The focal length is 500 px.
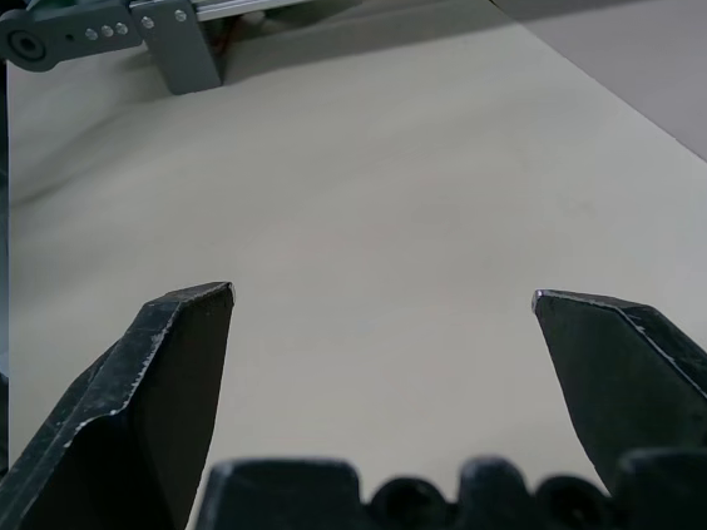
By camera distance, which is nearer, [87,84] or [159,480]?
[159,480]

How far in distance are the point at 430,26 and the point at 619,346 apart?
0.376m

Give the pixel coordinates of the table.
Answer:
(367, 191)

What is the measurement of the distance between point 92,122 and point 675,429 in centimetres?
41.9

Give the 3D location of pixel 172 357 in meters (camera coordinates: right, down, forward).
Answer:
(-0.025, 0.013, 0.069)

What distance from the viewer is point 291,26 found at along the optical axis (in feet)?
1.413

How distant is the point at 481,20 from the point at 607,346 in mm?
371

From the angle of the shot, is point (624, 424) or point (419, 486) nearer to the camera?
point (419, 486)

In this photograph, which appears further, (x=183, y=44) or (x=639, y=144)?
(x=183, y=44)

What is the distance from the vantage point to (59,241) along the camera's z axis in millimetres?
295

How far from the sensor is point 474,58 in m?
0.353

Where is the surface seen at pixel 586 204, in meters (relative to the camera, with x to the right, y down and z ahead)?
(0.117, -0.030, 0.251)

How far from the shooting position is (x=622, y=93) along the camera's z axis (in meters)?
0.301

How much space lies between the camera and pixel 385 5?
0.430 metres

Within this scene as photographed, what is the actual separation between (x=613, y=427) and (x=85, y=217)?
12.36 inches

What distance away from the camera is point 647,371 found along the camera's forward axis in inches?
2.74

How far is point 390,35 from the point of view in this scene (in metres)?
0.394

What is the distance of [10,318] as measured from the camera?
25.9cm
